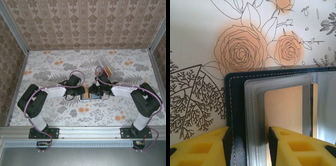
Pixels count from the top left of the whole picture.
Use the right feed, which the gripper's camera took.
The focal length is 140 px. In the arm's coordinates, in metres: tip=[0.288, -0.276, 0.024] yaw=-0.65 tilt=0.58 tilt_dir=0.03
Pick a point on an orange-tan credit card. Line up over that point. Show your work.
Orange-tan credit card: at (284, 107)
Where the gripper would land: (250, 132)
Error right in the image ≈ 0.029 m
Error up in the image ≈ 0.015 m
Image right, in the arm's axes = (cos(yaw), sin(yaw)) = (cos(-0.65), sin(-0.65)) = (0.796, -0.605)
Image up, in the arm's axes = (-sin(yaw), cos(yaw)) = (0.605, 0.796)
Move = error right × image right + error up × image up = 0.029 × (0.796, -0.605) + 0.015 × (0.605, 0.796) = (0.032, -0.006) m
Goal = tip + move = (0.288, -0.276) + (0.032, -0.006) = (0.320, -0.282) m
Distance to move = √(0.032² + (-0.006)²) = 0.033 m
Lined up already (within 0.02 m)? 0.033 ≥ 0.02, so no
